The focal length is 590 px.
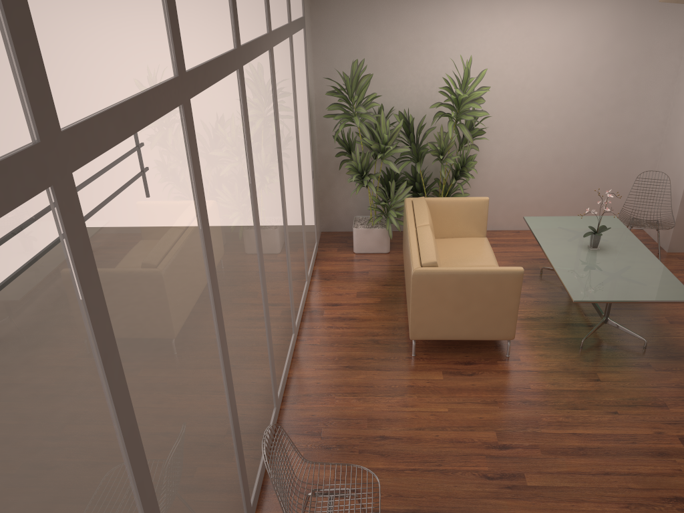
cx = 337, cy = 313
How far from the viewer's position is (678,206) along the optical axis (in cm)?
636

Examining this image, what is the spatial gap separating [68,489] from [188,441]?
0.89 m

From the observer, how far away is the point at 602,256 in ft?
17.2

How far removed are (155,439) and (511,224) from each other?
6.19 meters

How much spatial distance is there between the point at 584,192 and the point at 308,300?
3678 millimetres

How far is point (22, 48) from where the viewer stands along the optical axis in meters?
1.24

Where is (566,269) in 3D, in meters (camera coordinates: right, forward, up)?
(1.95, 5.04, 0.38)

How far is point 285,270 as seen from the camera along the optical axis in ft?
15.4

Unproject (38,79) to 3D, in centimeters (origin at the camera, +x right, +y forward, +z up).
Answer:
(-66, 130, 51)

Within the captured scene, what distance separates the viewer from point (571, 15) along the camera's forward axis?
6149 millimetres

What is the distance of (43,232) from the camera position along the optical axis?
52.3 inches

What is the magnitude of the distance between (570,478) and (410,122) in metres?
4.21

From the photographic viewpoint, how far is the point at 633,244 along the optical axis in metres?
5.46

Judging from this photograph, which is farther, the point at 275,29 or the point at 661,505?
the point at 275,29

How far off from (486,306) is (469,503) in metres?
1.69

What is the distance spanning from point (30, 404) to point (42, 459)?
140 mm

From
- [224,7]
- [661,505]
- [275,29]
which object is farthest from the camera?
[275,29]

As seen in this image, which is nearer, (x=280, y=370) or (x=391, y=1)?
(x=280, y=370)

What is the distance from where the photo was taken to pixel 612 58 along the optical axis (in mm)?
6325

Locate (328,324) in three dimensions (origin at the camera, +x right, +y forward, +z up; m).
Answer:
(-0.09, 5.49, -0.10)

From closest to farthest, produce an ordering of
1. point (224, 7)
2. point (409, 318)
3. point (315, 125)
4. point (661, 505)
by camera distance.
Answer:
1. point (224, 7)
2. point (661, 505)
3. point (409, 318)
4. point (315, 125)

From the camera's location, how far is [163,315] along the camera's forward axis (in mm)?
2066

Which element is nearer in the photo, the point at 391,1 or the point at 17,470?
the point at 17,470
